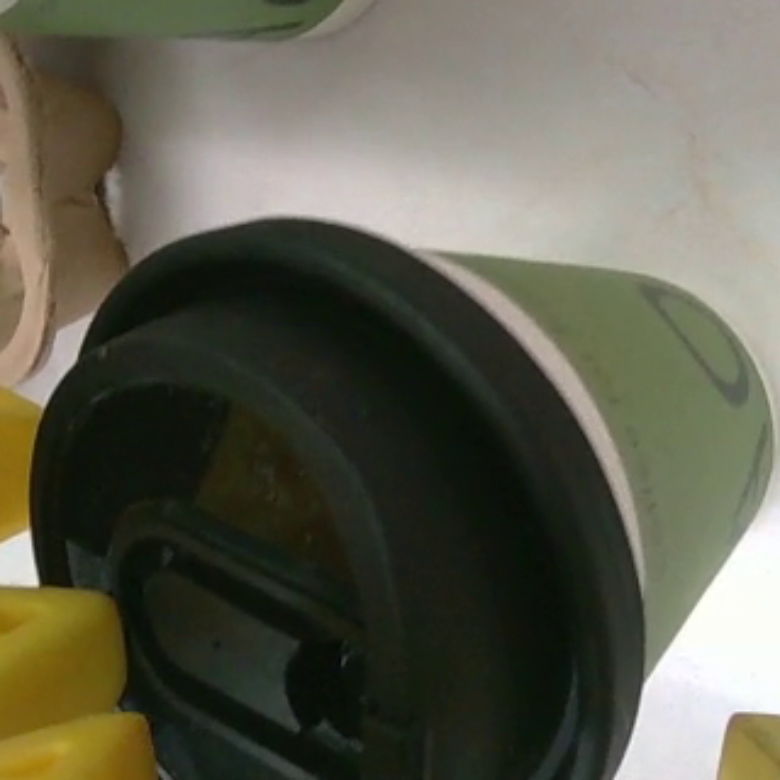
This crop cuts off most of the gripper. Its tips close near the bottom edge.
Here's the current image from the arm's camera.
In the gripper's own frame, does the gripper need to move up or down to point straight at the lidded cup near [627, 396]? up
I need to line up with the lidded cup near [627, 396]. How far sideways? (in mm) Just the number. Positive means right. 24
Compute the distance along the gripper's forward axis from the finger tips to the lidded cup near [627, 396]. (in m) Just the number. 0.042
